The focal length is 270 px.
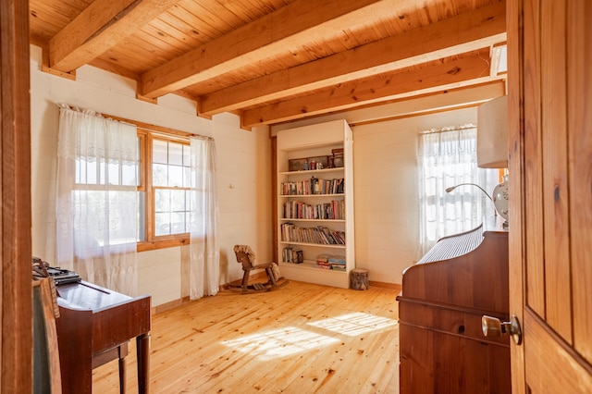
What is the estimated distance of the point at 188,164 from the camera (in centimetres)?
356

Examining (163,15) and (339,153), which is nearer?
(163,15)

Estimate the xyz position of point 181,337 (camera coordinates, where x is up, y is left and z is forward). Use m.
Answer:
(-1.28, 1.04, 2.50)

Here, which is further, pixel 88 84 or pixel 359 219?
pixel 359 219

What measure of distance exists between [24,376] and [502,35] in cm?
291

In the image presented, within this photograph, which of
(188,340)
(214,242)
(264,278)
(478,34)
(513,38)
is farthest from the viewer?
(264,278)

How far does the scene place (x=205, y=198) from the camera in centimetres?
355

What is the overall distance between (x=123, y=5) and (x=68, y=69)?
1.18 meters

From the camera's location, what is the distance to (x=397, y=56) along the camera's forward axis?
2.36 metres

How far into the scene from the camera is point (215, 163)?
372cm

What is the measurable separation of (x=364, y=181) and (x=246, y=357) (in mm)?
2819

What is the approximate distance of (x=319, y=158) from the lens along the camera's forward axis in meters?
4.40

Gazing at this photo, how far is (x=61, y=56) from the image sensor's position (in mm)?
2215

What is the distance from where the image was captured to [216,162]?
3.79 metres

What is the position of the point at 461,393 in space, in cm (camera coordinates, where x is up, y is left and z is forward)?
(-83, -70, 116)

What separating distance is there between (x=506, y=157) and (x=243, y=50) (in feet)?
6.41

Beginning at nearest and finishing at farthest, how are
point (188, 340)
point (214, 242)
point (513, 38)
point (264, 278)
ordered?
point (513, 38) < point (188, 340) < point (214, 242) < point (264, 278)

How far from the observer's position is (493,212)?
3125mm

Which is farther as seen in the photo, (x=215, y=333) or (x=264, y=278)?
(x=264, y=278)

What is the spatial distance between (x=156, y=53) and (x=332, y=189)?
106 inches

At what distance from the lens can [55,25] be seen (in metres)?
2.17

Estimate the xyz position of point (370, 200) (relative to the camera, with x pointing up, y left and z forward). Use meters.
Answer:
(-0.05, -1.10, 4.04)

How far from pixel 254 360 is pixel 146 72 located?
120 inches
